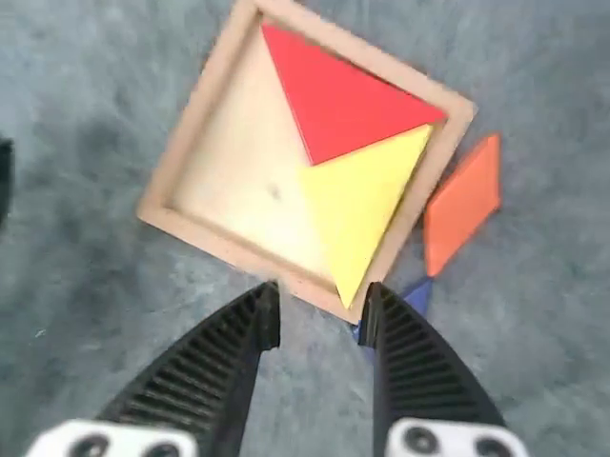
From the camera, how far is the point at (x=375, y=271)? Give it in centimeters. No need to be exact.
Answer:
22 cm.
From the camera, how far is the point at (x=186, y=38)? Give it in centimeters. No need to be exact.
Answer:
21 cm.
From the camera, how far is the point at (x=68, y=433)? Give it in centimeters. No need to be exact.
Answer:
7 cm.
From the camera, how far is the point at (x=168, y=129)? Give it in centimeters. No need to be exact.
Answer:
22 cm.
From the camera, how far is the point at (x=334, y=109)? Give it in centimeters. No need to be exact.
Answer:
21 cm.
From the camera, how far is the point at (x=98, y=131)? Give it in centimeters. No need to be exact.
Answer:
22 cm.
